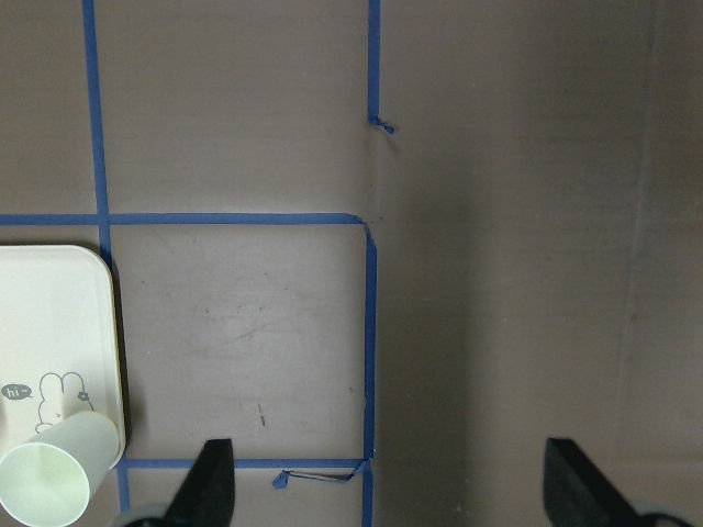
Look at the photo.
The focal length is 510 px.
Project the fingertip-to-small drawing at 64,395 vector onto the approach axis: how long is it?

310 mm

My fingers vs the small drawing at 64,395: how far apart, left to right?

290 mm left

